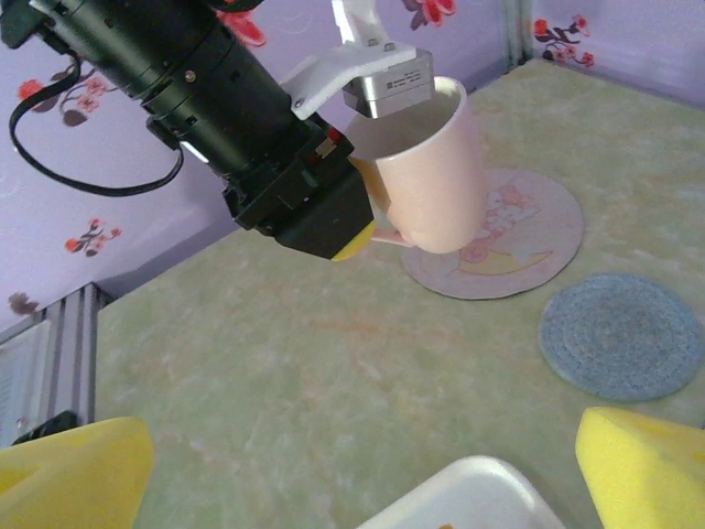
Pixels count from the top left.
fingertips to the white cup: 17.7 cm
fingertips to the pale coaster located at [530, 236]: 35.9 cm
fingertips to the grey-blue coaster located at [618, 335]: 29.4 cm
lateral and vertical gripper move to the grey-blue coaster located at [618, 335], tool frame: right: 19.3 cm / down: 10.7 cm
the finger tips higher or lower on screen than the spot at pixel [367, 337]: lower
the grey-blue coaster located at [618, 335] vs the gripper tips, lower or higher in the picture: higher
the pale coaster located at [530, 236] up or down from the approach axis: down
